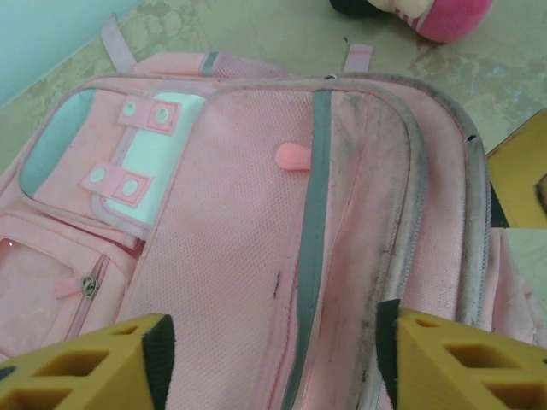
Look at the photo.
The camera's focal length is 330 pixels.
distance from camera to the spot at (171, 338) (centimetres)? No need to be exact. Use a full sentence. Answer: The spot at (171, 338) lies at roughly 9 centimetres from the camera.
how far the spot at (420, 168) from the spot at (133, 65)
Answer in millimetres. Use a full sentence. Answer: The estimated distance from the spot at (133, 65) to the spot at (420, 168) is 377 millimetres.
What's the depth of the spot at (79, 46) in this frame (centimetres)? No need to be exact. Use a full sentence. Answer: Along the camera's viewing axis, the spot at (79, 46) is 44 centimetres out.
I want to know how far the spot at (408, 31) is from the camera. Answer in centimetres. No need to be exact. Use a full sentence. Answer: The spot at (408, 31) lies at roughly 39 centimetres from the camera.
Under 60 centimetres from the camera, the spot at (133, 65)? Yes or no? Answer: yes
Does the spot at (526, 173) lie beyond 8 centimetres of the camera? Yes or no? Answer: yes
